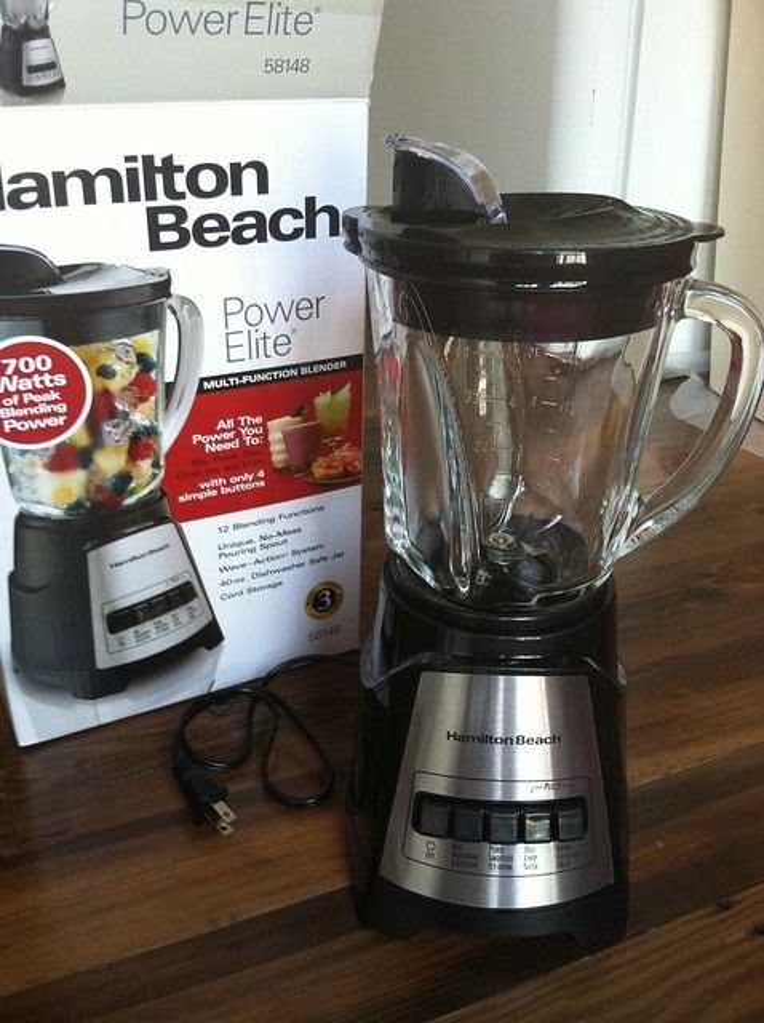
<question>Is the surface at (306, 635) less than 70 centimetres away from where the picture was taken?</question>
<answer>No.</answer>
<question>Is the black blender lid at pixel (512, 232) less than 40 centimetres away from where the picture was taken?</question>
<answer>No.</answer>
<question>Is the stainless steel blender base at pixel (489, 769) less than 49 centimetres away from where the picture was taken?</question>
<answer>No.</answer>
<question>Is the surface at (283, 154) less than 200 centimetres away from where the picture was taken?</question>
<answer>Yes.</answer>
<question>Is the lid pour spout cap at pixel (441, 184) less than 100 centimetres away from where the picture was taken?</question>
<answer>Yes.</answer>
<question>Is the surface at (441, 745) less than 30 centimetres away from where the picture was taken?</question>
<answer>No.</answer>
